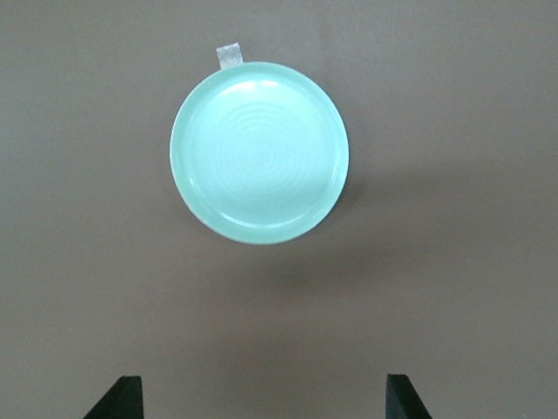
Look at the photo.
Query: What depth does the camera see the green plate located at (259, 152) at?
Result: 17.4 inches
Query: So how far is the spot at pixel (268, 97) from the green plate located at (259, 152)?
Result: 2.2 inches
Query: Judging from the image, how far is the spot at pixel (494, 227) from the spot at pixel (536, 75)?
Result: 6.2 inches
